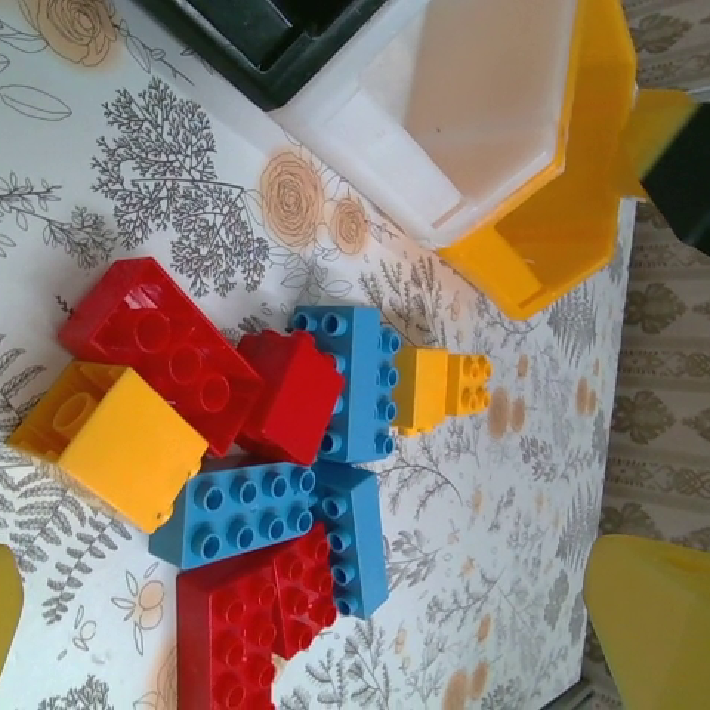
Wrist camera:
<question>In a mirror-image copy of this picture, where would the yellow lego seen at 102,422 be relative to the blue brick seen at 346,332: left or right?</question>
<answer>Right.</answer>
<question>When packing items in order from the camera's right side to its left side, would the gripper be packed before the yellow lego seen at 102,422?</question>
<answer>Yes.</answer>
